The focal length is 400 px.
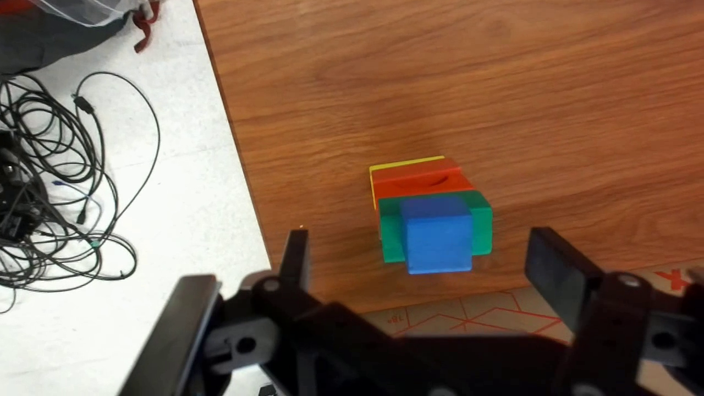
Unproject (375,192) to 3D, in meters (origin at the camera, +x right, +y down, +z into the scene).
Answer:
(0.015, -0.004, 0.260)

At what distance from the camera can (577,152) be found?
0.328 m

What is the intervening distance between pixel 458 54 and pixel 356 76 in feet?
0.261

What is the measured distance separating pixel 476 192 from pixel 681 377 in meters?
0.132

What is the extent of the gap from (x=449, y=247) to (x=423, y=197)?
4.1 centimetres

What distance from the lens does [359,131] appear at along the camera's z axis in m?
0.326

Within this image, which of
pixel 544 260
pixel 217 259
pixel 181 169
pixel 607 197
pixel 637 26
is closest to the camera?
pixel 544 260

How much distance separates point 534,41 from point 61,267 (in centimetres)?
141.2

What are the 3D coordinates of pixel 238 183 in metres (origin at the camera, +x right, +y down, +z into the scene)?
(-0.315, -0.043, 1.127)

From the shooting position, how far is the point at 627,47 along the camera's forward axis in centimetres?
30.2

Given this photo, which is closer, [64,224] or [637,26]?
[637,26]

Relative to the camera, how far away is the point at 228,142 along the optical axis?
3.582 ft

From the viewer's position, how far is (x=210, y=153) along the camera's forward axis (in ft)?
3.620

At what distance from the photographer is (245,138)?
32.9 cm

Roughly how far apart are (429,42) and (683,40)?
0.614ft

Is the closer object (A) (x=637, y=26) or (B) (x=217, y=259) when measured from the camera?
(A) (x=637, y=26)

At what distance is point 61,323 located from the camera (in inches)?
51.38

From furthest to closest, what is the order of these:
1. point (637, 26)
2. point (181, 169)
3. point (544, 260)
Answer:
point (181, 169) → point (637, 26) → point (544, 260)

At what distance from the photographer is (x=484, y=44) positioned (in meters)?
0.303

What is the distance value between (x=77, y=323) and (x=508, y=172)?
4.802 ft

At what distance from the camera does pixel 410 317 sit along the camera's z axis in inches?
14.56

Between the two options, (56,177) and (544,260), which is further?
(56,177)

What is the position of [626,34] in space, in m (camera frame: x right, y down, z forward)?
(0.203, -0.121, 0.299)
